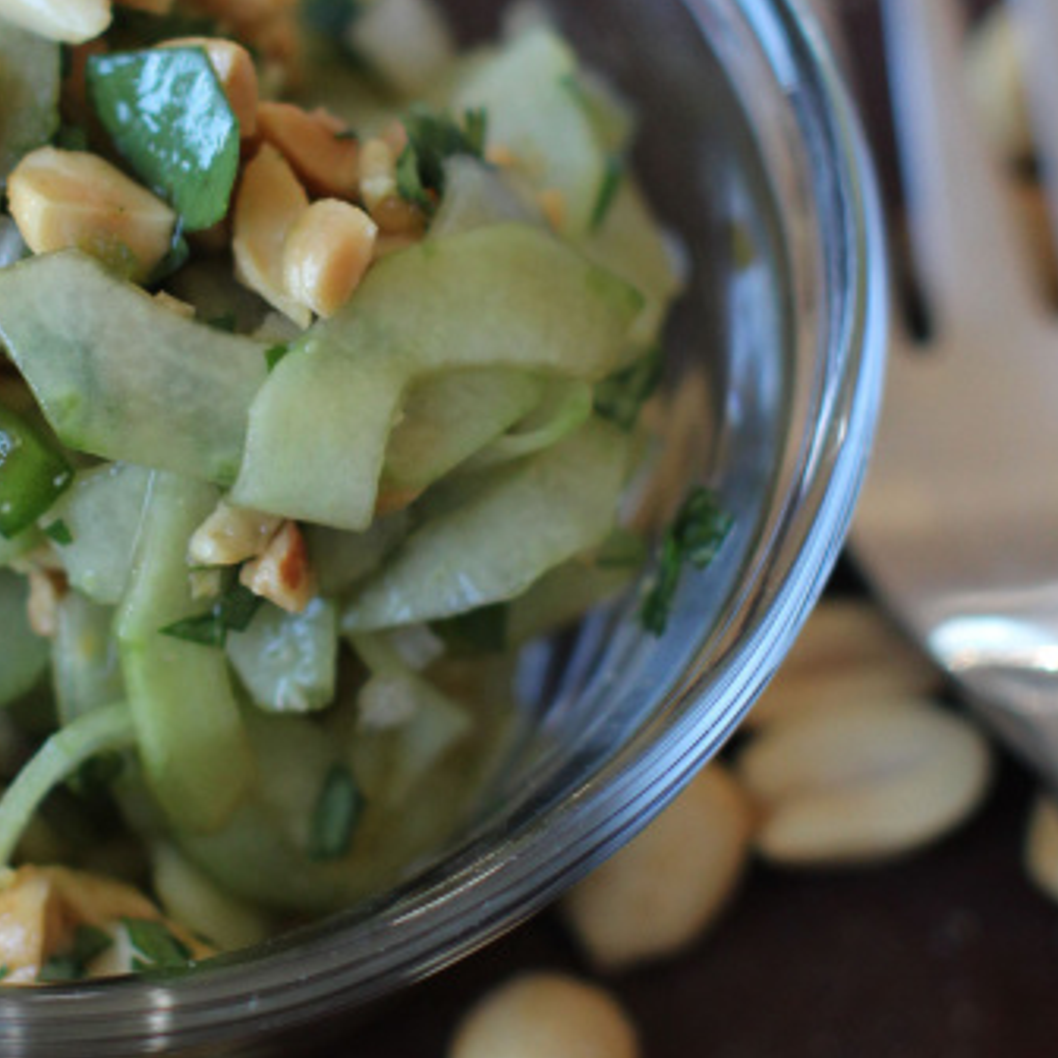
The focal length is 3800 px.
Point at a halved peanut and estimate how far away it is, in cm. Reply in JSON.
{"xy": [864, 782], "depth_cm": 23.7}
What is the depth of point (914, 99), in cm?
25.4
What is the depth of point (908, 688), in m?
0.241
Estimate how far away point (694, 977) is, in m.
0.233
